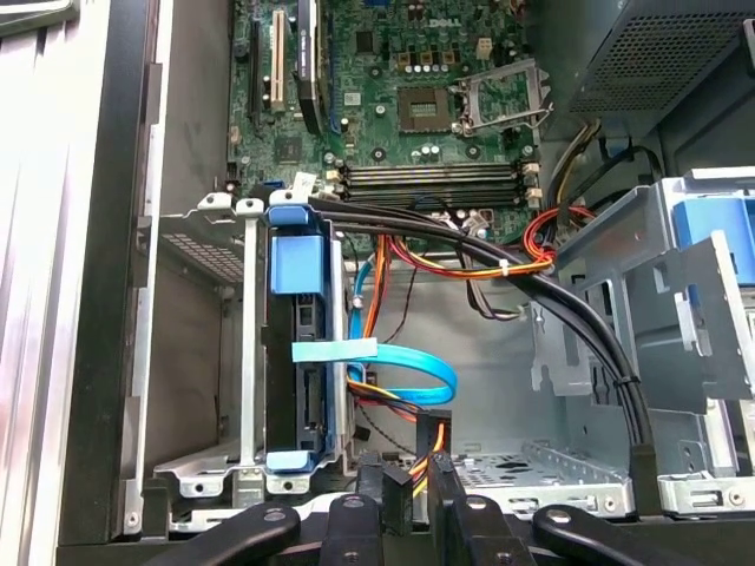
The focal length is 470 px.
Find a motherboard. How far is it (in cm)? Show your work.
Pixel: (407, 103)
Opposite edges: (230, 109), (538, 122)
Apparent span = sqrt((538 - 230)^2 + (122 - 109)^2) = 308 px
Actual span ≈ 24.9 cm
Distance from the camera = focal length * actual span / apparent span = 470 * 24.9 / 308 = 38.0 cm
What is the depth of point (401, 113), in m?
0.38
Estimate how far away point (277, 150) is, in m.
0.37
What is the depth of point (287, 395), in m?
0.20
